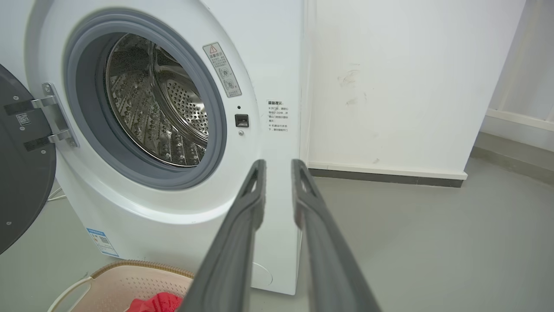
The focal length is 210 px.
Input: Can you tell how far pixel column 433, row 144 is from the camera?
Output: Close to 87.1cm.
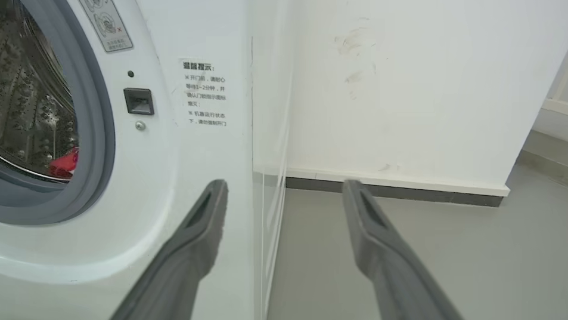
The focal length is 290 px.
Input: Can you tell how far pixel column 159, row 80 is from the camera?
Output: Close to 23.6cm.
